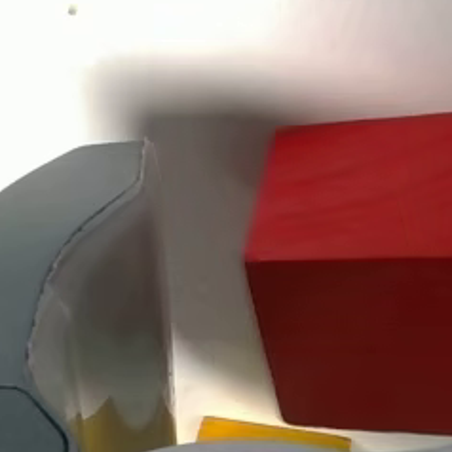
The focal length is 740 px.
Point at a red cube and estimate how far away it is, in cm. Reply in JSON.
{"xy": [394, 270], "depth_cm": 10.9}
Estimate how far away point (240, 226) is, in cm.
16.2
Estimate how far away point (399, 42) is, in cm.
12.7
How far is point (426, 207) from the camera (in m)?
0.114
